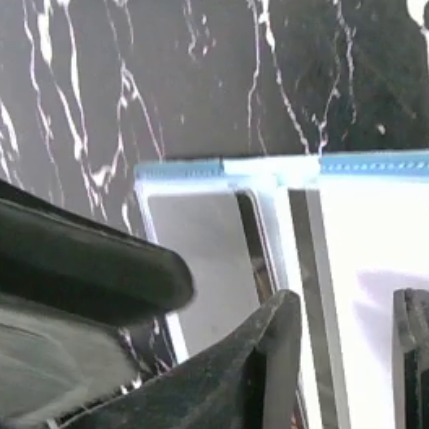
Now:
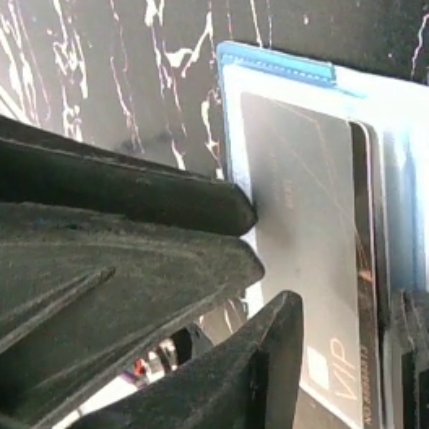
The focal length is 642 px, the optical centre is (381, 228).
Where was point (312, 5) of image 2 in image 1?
[185, 107]
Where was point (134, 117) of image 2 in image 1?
hidden
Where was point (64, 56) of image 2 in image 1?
hidden
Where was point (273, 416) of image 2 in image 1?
on the gripper
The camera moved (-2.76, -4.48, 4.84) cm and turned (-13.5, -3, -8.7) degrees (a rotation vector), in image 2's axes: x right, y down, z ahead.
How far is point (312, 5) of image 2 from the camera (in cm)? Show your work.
Same point in image 1: (185, 107)
Lens distortion: small
With the camera's turn undone = (185, 107) rotated by (13.5, 3, 8.7) degrees = (241, -85)
Parallax in y = -85 - 5 = -90 px
Pixels from centre = -85 - 228 = -313 px
Depth = (focal length * move down - pixels from centre * move ahead) / parallax = (642 * (-4.48) - (-313) * 4.84) / (-90) = (-2876.16 - (-1514.92)) / (-90) = -1361.24 / (-90) = 15.1 cm
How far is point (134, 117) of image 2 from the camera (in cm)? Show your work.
Same point in image 1: hidden, so can't triangulate
Depth ~ 27.0 cm
